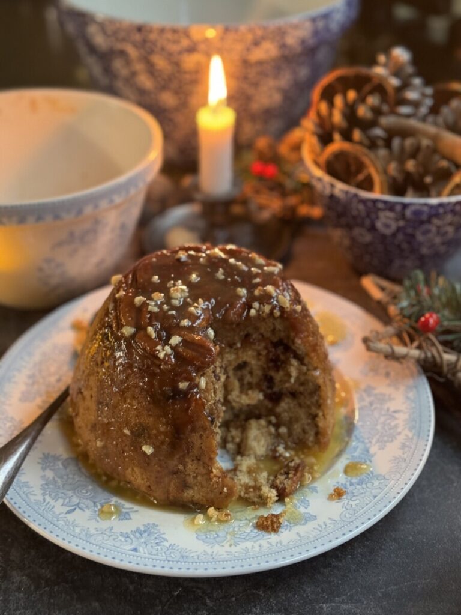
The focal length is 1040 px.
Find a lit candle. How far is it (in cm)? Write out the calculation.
Location: (216, 135)
Edges: (216, 196), (218, 55)
Size in pixels = √((218 - 216)² + (196 - 55)²) = 141 px
Physical size ≈ 10.7 cm
Depth = focal length · physical size / size in pixels = 1040 · 10.7 / 141 = 78.9 cm
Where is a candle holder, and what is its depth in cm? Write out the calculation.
Location: (219, 225)
Edges: (150, 220), (293, 230)
Size in pixels = √((293 - 150)² + (230 - 220)²) = 143 px
Physical size ≈ 11.4 cm
Depth = focal length · physical size / size in pixels = 1040 · 11.4 / 143 = 82.9 cm
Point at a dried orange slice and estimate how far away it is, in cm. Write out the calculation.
Location: (354, 84)
Edges: (315, 86), (391, 85)
Size in pixels = √((391 - 315)² + (86 - 85)²) = 76 px
Physical size ≈ 5.5 cm
Depth = focal length · physical size / size in pixels = 1040 · 5.5 / 76 = 75.3 cm
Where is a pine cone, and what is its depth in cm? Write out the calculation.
Location: (348, 112)
Edges: (309, 142), (388, 86)
Size in pixels = √((388 - 309)² + (142 - 86)²) = 97 px
Physical size ≈ 6.9 cm
Depth = focal length · physical size / size in pixels = 1040 · 6.9 / 97 = 74.0 cm
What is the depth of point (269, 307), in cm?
62.4
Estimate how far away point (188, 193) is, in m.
0.888
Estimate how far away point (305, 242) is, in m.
0.830
